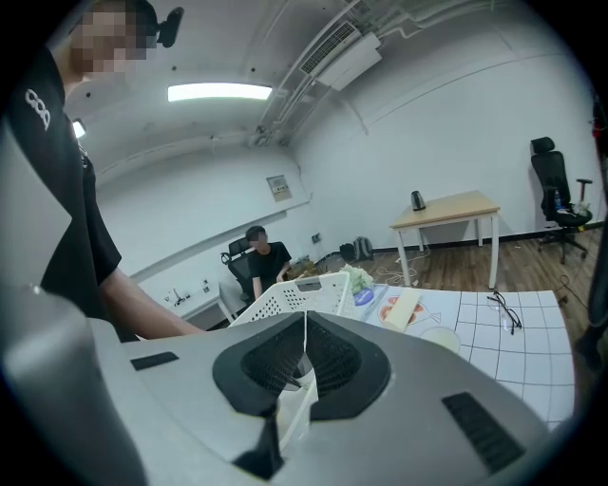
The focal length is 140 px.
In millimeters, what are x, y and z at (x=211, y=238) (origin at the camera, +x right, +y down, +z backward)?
(-1592, -60, -2205)

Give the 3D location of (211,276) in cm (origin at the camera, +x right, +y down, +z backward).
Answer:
(-157.6, 58.2, -214.9)

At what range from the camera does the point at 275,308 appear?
424 mm

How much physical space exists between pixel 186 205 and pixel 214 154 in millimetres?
1131

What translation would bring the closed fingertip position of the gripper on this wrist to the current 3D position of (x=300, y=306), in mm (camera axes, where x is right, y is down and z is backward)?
(-6, 149, -325)

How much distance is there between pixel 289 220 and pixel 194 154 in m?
2.303

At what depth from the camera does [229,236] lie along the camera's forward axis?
237.8 cm

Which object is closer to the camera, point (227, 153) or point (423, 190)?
point (423, 190)

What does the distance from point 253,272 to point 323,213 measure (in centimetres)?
228.8

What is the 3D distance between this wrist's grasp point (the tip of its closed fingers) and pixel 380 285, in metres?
0.542

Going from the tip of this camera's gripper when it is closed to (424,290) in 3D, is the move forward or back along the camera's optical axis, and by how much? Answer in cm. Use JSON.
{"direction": "forward", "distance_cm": 29.1}

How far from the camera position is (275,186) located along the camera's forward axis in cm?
291.9

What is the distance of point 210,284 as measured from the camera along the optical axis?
2080 millimetres

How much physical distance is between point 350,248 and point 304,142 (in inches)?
97.78

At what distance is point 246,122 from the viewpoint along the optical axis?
216.2 cm

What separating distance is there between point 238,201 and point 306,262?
1.787m

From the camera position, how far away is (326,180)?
2.835 m

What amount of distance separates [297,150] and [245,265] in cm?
277.2

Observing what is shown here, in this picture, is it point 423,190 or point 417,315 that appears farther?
point 423,190

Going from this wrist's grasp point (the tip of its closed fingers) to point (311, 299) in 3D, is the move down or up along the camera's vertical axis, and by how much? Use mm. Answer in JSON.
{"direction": "down", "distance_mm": 116}

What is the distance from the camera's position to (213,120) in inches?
68.81

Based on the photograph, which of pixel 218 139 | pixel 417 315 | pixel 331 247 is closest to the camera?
pixel 417 315

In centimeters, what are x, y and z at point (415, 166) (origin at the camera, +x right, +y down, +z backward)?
(156.0, -106.8, -159.2)

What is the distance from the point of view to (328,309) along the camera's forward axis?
0.391m

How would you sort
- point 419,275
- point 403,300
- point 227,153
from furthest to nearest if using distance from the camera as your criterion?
point 227,153
point 419,275
point 403,300

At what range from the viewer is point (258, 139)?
8.371ft

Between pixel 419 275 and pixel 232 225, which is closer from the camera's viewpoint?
pixel 419 275
